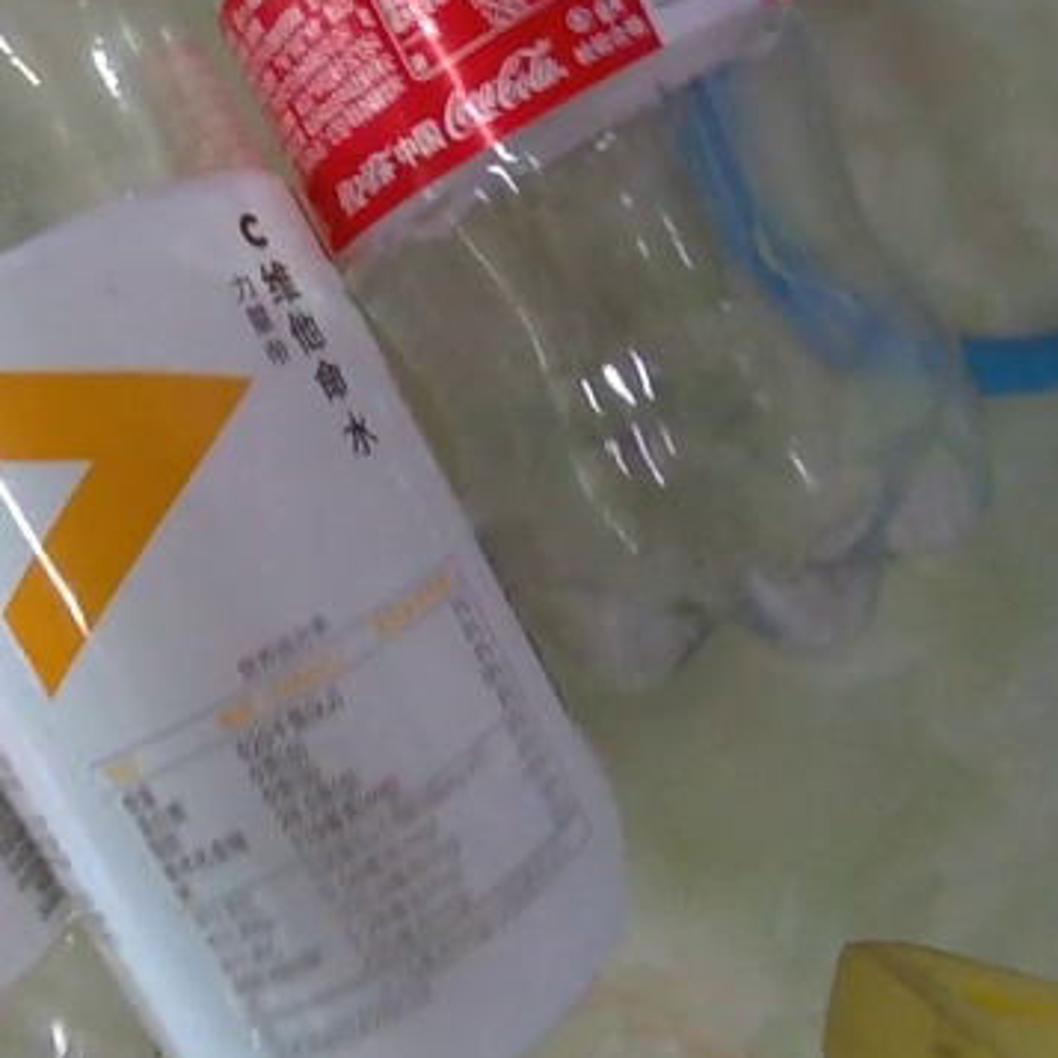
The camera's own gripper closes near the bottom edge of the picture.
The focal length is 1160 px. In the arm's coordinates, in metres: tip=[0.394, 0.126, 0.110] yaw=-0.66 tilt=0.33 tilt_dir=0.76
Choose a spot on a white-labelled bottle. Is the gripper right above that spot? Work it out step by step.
White-labelled bottle: at (238, 730)
Spot straight below the gripper: (370, 876)
Gap right in the picture: about -0.013 m
Gap up in the picture: about 0.017 m
Picture right, in the arm's axes = (cos(yaw), sin(yaw)) = (cos(-0.66), sin(-0.66)) = (0.790, -0.613)
Picture up, in the arm's axes = (-sin(yaw), cos(yaw)) = (0.613, 0.790)
Move = gap right * picture right + gap up * picture up = -0.013 * (0.790, -0.613) + 0.017 * (0.613, 0.790) = (0.000, 0.021) m
New position = tip + move = (0.394, 0.126) + (0.000, 0.021) = (0.394, 0.147) m
Distance to move = sqrt(0.000^2 + 0.021^2) = 0.021 m
Lined up (within 0.02 m)? 0.021 >= 0.02, so no
